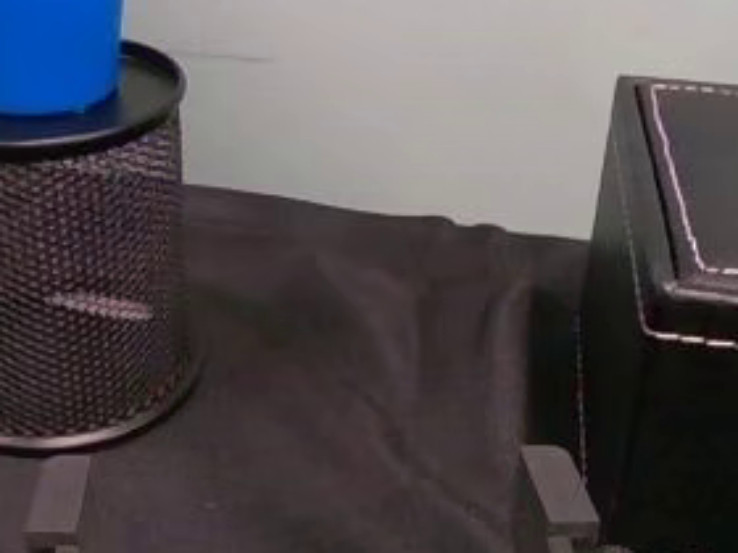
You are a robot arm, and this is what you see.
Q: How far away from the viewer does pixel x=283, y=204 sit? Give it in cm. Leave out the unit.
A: 42.7
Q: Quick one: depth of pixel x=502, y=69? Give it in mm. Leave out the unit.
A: 707
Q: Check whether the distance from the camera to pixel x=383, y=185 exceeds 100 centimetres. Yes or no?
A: No
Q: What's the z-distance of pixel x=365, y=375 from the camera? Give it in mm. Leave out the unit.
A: 332
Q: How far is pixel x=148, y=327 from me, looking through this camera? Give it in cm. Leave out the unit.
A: 29.1
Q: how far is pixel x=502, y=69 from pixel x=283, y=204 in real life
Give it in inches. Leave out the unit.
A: 12.8
